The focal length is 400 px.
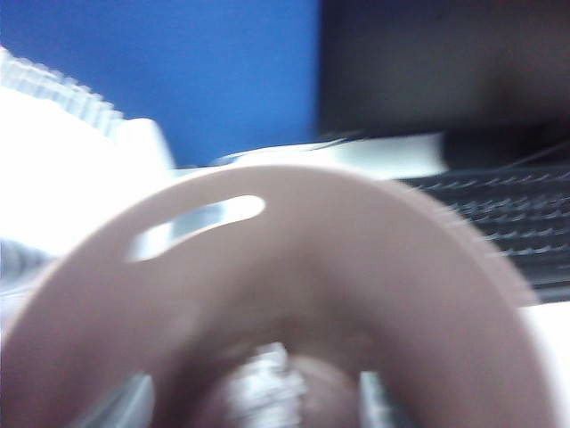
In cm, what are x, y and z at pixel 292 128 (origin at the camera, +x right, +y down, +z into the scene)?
(0.0, -11.0, 51.5)

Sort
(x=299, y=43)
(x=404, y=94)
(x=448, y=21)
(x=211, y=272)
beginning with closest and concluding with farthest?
(x=211, y=272) → (x=448, y=21) → (x=404, y=94) → (x=299, y=43)

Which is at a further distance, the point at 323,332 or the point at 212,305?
the point at 323,332

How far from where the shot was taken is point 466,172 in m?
0.479

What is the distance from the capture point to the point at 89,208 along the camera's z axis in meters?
0.263

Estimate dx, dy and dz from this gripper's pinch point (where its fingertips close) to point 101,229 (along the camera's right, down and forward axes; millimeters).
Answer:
(-72, -32, 78)

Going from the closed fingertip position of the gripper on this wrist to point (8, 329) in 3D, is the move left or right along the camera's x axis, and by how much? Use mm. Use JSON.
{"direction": "left", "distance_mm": 94}

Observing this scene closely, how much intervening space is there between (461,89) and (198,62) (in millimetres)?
265

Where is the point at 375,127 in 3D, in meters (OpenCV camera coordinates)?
(0.076, -0.080, 0.370)

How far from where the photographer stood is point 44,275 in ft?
0.523

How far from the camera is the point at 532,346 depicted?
0.491ft

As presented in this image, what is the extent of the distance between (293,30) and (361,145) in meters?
0.188

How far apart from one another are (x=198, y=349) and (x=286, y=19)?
313mm

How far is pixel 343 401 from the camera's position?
0.359 metres

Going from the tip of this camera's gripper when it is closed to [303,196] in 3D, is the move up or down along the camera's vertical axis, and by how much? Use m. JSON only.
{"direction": "up", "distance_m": 0.047}

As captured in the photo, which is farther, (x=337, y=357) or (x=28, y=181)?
(x=337, y=357)

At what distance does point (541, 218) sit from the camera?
449mm

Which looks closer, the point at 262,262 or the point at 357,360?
the point at 262,262

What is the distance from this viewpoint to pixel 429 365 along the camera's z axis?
0.232 m

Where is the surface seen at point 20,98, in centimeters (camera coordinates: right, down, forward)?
(-17.5, -7.5, 26.0)

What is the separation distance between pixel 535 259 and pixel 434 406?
0.272 metres

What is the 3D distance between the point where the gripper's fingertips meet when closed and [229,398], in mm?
279

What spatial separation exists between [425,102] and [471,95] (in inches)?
1.58

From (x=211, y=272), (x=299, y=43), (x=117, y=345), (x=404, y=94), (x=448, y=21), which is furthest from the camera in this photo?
(x=299, y=43)

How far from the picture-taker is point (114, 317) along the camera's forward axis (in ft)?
0.676

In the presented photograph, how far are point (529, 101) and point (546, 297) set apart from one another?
7.99 inches

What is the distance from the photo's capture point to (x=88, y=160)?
0.904 feet
